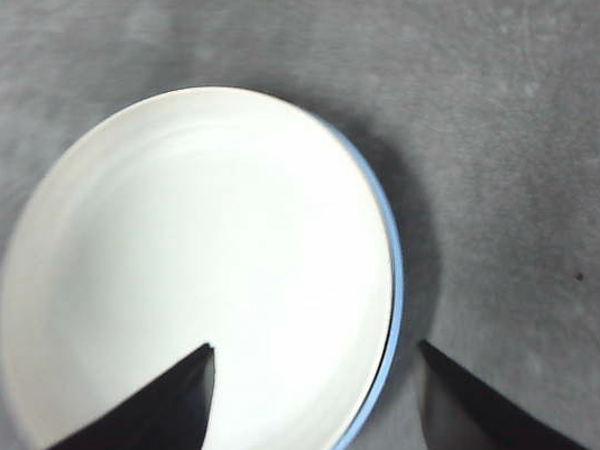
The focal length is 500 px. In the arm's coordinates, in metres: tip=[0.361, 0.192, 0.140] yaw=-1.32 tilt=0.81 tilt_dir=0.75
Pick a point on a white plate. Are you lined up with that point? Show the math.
White plate: pixel (203, 296)
Spot straight below the gripper: (425, 380)
Gap right in the picture ≈ -0.107 m
Gap up in the picture ≈ 0.042 m
Picture right, in the arm's axes = (cos(yaw), sin(yaw)) = (cos(-1.32), sin(-1.32)) = (0.248, -0.969)
Picture up, in the arm's axes = (-sin(yaw), cos(yaw)) = (0.969, 0.248)
Move = gap right × picture right + gap up × picture up = -0.107 × (0.248, -0.969) + 0.042 × (0.969, 0.248) = (0.014, 0.114) m
Target = tip + move = (0.361, 0.192) + (0.014, 0.114) = (0.375, 0.306) m
Length of the move = √(0.014² + 0.114²) = 0.115 m
Lined up (within 0.02 m)? 0.115 ≥ 0.02, so no
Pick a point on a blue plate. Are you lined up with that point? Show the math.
Blue plate: pixel (395, 296)
Spot straight below the gripper: (425, 380)
Gap right in the picture ≈ -0.002 m
Gap up in the picture ≈ 0.031 m
Picture right, in the arm's axes = (cos(yaw), sin(yaw)) = (cos(-1.32), sin(-1.32)) = (0.248, -0.969)
Picture up, in the arm's axes = (-sin(yaw), cos(yaw)) = (0.969, 0.248)
Move = gap right × picture right + gap up × picture up = -0.002 × (0.248, -0.969) + 0.031 × (0.969, 0.248) = (0.030, 0.010) m
Target = tip + move = (0.361, 0.192) + (0.030, 0.010) = (0.391, 0.202) m
Length of the move = √(0.030² + 0.010²) = 0.032 m
Lined up (within 0.02 m)? 0.032 ≥ 0.02, so no
